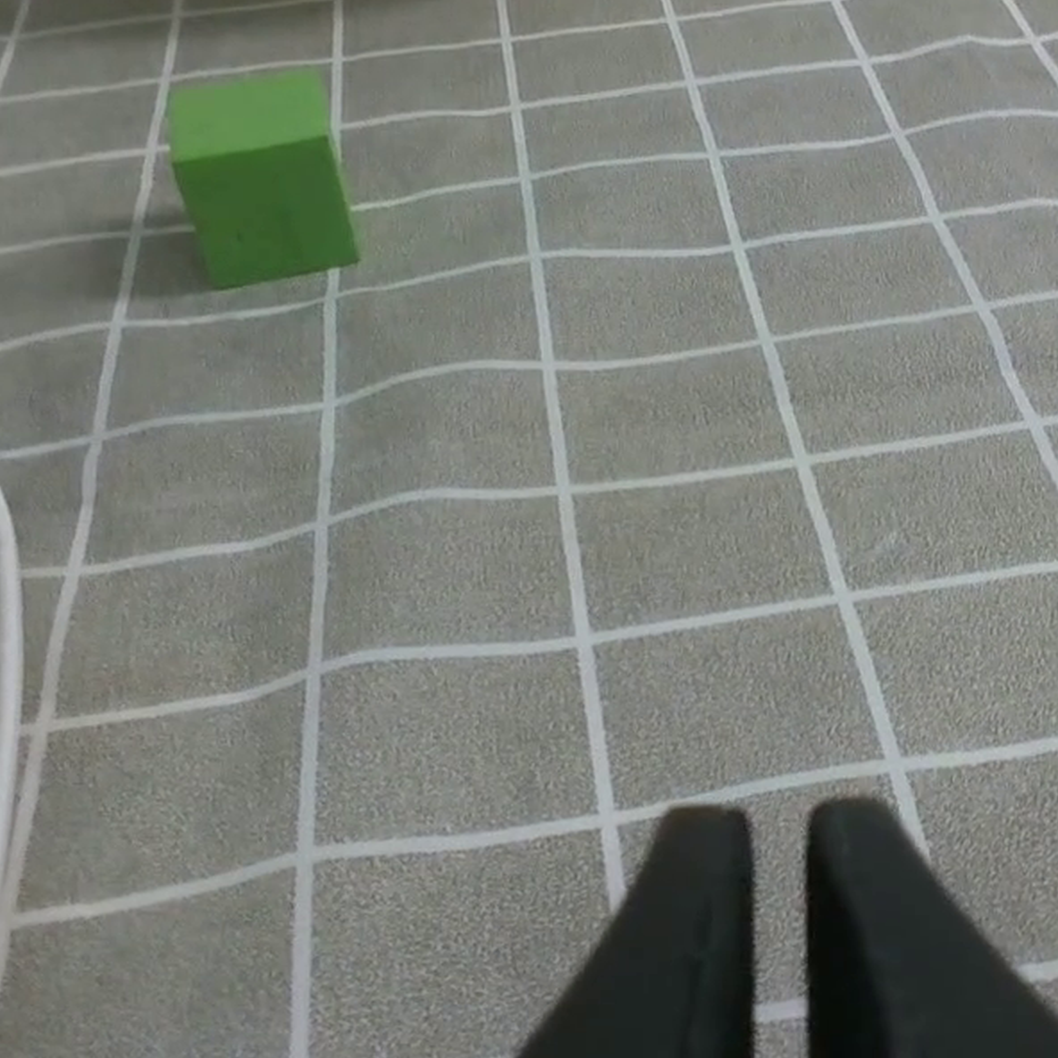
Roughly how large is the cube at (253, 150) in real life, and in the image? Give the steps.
Real span ≈ 4.8 cm
Opposite edges: (239, 79), (279, 277)
Apparent span = sqrt((279 - 239)^2 + (277 - 79)^2) = 202 px
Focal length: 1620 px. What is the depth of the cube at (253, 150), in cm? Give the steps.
Distance = focal length * real span / apparent span = 1620 * 4.8 / 202 = 38.5 cm
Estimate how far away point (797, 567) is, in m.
0.307
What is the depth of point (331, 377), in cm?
36.0
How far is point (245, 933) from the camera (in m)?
0.254
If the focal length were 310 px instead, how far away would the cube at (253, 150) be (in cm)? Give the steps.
Distance = focal length * real span / apparent span = 310 * 4.8 / 202 = 7.4 cm
